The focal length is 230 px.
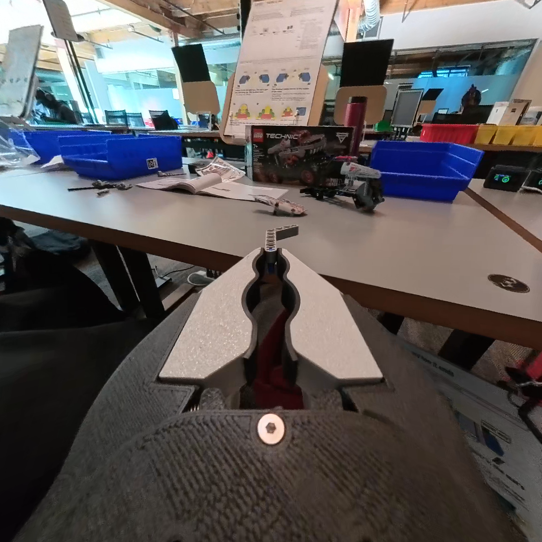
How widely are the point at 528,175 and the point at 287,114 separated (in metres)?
0.661

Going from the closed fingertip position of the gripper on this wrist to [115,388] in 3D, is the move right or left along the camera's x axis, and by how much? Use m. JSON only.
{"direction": "left", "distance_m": 0.042}

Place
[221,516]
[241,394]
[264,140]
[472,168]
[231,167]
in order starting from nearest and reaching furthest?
[221,516] → [472,168] → [264,140] → [231,167] → [241,394]

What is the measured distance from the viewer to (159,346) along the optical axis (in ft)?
0.238

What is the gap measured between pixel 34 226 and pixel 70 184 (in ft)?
6.701

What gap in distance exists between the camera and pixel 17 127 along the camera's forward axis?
1140mm

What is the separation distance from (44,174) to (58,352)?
0.699m

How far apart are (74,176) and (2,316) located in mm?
424

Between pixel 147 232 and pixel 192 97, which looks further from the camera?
pixel 192 97

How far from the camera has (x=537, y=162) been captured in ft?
1.935

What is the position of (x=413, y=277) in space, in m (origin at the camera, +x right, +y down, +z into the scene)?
(0.161, 0.007, 0.257)

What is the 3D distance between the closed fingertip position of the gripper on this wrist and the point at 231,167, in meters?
0.666

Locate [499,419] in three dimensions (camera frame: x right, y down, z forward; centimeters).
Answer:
(26.3, 17.0, 26.1)

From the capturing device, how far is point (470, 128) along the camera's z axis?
146.8 cm

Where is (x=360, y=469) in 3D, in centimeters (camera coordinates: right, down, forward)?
(1.7, 3.8, 4.4)

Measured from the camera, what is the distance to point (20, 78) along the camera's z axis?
1.088m

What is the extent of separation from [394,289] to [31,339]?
47.7 centimetres

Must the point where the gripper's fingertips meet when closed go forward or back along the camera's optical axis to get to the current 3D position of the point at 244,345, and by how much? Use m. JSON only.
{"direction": "back", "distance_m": 0.080}

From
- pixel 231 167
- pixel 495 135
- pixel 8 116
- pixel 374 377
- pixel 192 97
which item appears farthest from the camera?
pixel 192 97

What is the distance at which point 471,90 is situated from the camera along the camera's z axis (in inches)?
104.80

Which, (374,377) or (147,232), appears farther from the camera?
(147,232)

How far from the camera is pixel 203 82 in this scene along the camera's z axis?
76.06 inches

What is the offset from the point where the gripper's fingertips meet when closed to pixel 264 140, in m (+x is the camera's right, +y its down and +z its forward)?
(-0.017, -0.333, 0.452)

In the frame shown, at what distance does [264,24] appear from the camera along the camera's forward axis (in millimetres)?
721

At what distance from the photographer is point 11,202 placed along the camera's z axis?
0.472 meters

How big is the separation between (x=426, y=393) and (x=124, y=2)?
26.680ft

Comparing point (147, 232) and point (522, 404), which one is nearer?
point (522, 404)
